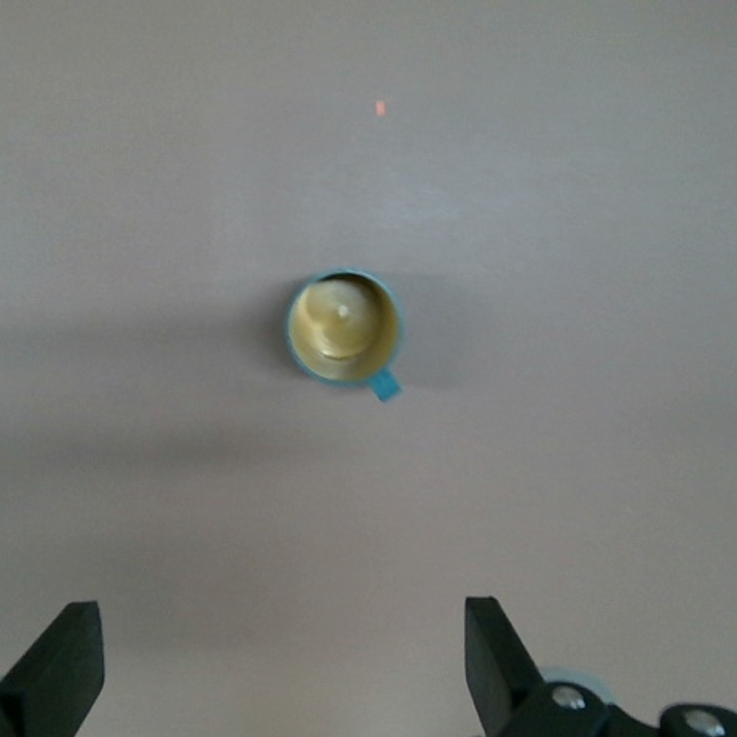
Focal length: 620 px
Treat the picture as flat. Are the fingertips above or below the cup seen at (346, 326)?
Below.
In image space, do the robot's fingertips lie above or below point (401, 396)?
Below.
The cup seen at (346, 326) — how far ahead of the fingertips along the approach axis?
About 37.6 cm.
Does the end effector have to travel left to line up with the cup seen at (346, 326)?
No.
